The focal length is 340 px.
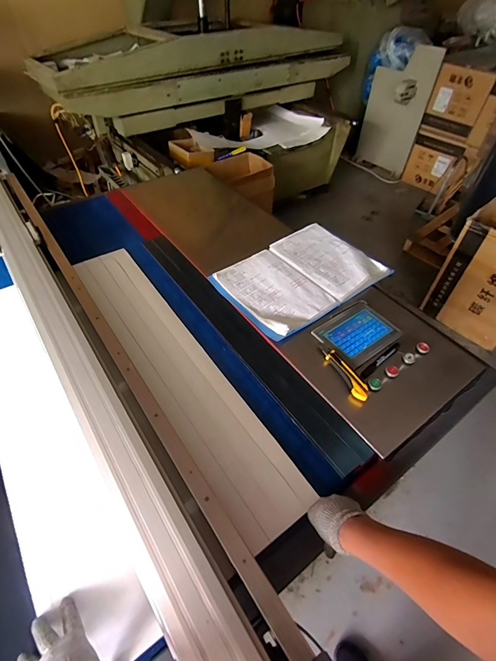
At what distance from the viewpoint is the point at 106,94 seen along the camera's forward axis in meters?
1.83

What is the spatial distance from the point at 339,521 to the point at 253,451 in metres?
0.21

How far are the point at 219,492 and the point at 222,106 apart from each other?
2.48m

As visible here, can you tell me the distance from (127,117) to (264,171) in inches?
33.59

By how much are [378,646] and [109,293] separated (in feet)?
4.30

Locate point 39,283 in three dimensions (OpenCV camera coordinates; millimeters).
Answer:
(-499, -112, 802)

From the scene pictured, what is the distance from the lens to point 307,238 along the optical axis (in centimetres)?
109.7

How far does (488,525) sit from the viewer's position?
1.24m

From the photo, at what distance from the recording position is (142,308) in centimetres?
90.4

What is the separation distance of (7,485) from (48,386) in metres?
0.23

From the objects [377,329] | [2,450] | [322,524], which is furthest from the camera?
[377,329]

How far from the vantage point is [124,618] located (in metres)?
0.50

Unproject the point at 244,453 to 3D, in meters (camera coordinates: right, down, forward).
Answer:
(-0.007, 0.237, 0.648)

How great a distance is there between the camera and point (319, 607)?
107.1cm

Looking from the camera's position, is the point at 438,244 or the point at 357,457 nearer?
the point at 357,457

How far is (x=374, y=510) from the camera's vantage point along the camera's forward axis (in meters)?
1.26

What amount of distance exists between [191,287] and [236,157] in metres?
1.52

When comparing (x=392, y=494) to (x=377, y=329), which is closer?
(x=377, y=329)

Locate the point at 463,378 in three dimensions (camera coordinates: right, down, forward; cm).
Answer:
(50.3, 11.3, 78.2)

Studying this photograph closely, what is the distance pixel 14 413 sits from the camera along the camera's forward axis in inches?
28.04

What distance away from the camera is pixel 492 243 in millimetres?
1500

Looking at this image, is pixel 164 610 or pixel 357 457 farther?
pixel 357 457

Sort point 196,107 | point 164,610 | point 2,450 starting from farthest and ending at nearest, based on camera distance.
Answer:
point 196,107
point 2,450
point 164,610
